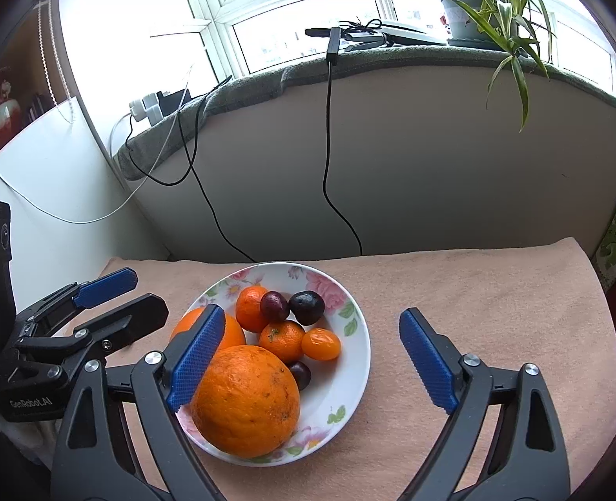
- Is the point at 341,60 nearer to the camera than the plate near 348,392, or the other way round?
(A) the plate near 348,392
(B) the point at 341,60
- (A) the plate near 348,392
- Tell me if the point at 407,162 is beyond 140 mm from the camera.
(A) No
(B) Yes
- (B) Yes
- If I drew a straight line from the point at 341,60 to the point at 217,220, how long would it be?
(A) 349 mm
(B) 77 mm
(C) 164 mm
- (A) 349 mm
- the depth at the point at 217,220?
(A) 803 mm
(B) 1465 mm
(C) 440 mm
- (C) 440 mm
- I'd like the distance from the camera to the point at 197,123.
(A) 145 mm
(B) 595 mm
(C) 294 mm
- (C) 294 mm
- Need the camera-distance difference: the point at 182,220 minus the point at 260,359.
(A) 679 mm
(B) 1309 mm
(C) 352 mm
- (C) 352 mm
- What's the camera's distance to the point at 322,331?
(A) 113 mm
(B) 166 mm
- (B) 166 mm
